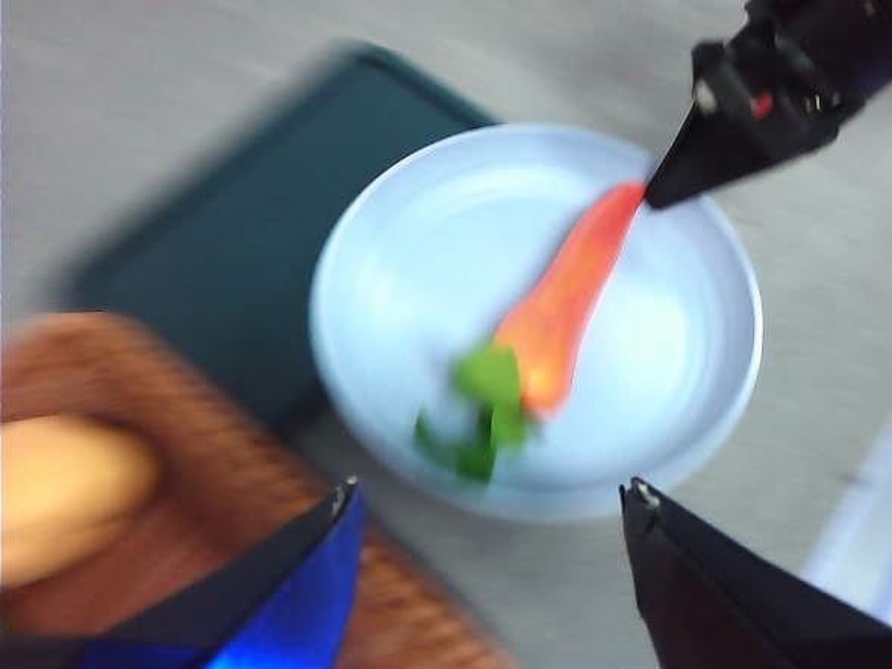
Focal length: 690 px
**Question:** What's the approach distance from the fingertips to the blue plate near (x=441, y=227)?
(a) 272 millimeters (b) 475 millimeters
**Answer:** a

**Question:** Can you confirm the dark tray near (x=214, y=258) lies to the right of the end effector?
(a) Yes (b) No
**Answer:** b

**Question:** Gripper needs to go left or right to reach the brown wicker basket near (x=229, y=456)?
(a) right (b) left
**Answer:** b

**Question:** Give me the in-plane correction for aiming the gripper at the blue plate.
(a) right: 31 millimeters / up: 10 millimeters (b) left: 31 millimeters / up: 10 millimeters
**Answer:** b

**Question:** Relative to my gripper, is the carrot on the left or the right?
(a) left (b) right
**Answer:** b

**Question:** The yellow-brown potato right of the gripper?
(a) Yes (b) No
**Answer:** b

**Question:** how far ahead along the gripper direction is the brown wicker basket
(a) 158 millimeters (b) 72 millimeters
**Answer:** a

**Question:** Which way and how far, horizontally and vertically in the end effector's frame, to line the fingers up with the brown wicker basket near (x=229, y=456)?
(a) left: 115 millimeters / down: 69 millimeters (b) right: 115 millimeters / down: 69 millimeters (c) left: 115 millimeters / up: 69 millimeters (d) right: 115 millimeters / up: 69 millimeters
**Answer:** a

